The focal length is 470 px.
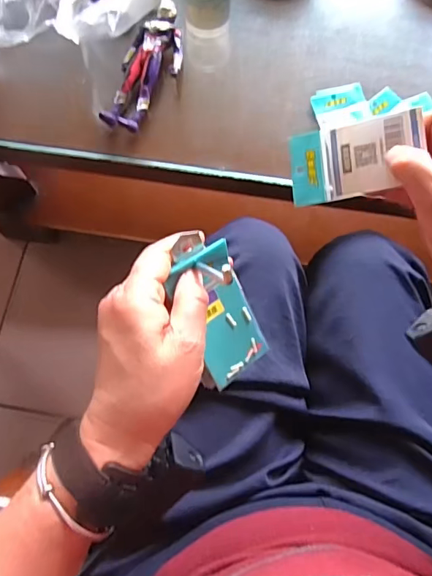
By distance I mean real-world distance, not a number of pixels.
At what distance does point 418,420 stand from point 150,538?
265mm

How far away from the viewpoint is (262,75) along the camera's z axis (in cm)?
56.7

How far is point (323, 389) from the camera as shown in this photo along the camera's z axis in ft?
1.660

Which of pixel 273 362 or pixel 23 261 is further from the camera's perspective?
pixel 23 261

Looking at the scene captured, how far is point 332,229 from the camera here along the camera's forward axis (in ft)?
2.886

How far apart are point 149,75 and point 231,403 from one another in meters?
0.379

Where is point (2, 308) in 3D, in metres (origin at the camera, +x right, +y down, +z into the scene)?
(-0.427, 0.038, 0.946)

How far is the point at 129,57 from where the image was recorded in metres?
0.554

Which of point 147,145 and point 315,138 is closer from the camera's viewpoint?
point 315,138

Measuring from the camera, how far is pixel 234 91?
1.850 ft

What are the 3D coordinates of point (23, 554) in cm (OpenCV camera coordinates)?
(-10.6, 14.6, 27.0)

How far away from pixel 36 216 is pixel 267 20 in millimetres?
585

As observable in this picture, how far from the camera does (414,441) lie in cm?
43.1

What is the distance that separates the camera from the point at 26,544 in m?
0.271

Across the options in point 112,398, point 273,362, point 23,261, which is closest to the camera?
point 112,398

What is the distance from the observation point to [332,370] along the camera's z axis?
0.495m

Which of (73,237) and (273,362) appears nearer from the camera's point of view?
(273,362)

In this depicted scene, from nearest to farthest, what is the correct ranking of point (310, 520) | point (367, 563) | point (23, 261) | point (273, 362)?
point (367, 563) < point (310, 520) < point (273, 362) < point (23, 261)

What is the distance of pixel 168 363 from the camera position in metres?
0.278

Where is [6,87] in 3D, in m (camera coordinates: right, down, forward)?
(-0.280, -0.269, 0.613)

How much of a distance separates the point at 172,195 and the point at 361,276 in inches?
18.35

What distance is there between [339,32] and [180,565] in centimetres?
60.3

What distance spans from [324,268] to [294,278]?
1.86 inches
